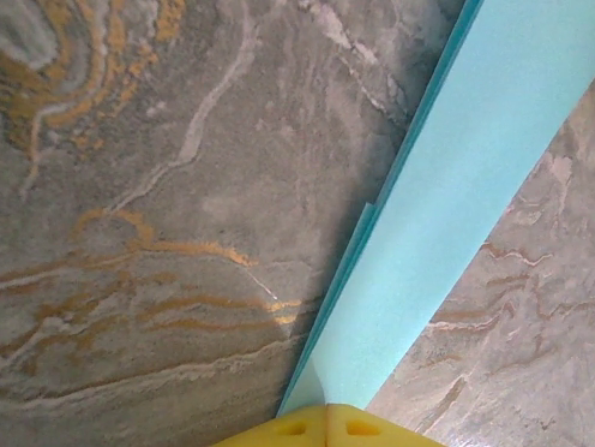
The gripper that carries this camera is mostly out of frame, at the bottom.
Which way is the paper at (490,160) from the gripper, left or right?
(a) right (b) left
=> (a) right
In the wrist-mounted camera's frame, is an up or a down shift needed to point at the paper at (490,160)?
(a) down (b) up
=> (b) up
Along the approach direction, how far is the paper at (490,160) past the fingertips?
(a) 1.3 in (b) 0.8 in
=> (a) 1.3 in
